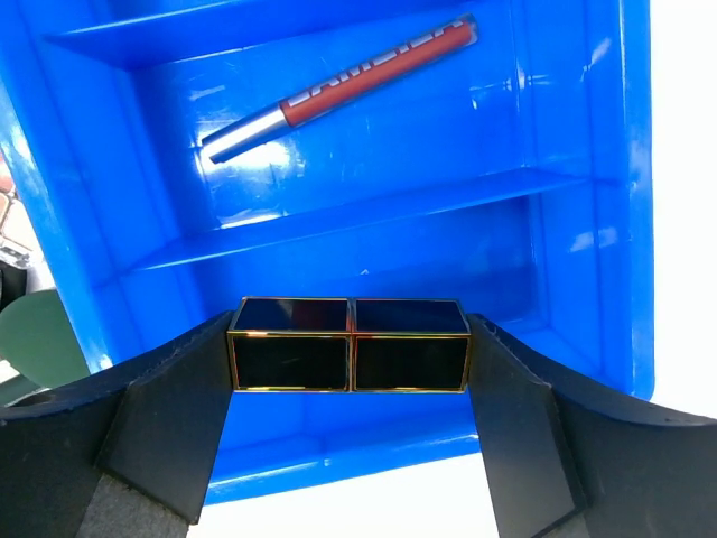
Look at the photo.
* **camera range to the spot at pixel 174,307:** 0.195m.
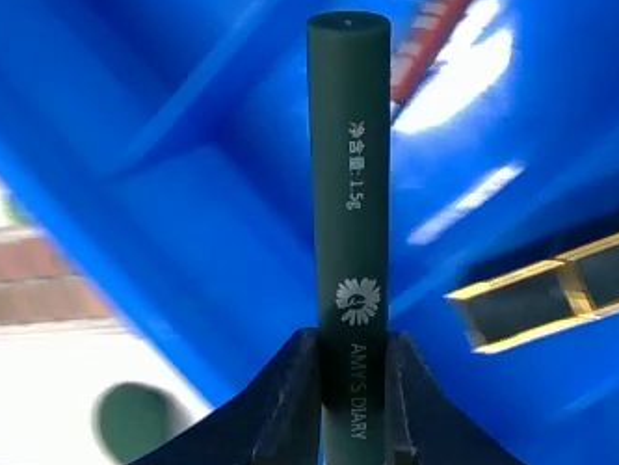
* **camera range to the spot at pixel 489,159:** 0.234m.
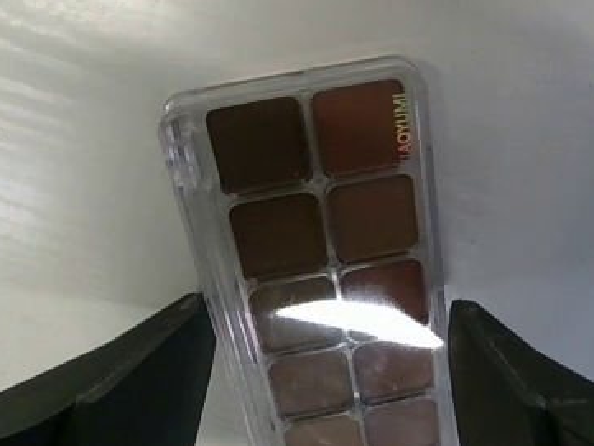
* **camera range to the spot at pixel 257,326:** 0.150m.
